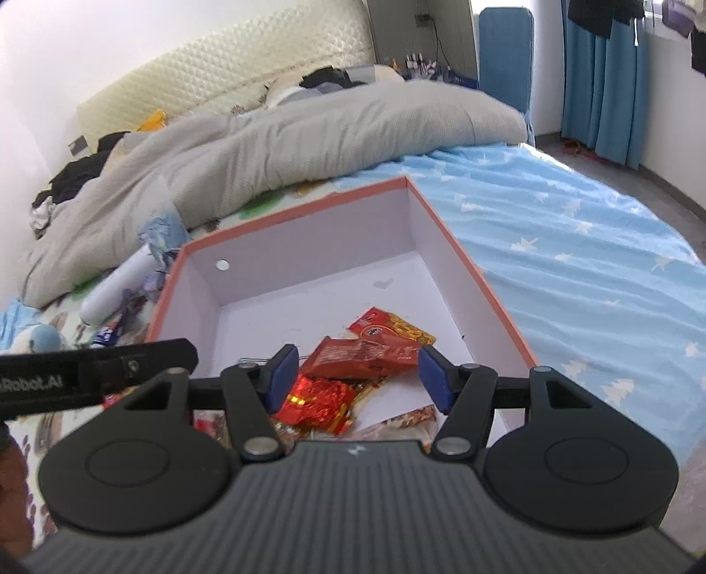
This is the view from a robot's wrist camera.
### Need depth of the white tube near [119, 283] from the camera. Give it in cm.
47.8 cm

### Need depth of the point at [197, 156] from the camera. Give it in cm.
69.2 cm

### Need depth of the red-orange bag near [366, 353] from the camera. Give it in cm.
31.4 cm

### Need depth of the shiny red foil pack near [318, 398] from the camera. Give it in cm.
29.4 cm

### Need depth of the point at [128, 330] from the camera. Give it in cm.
43.4 cm

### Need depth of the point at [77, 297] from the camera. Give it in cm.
58.7 cm

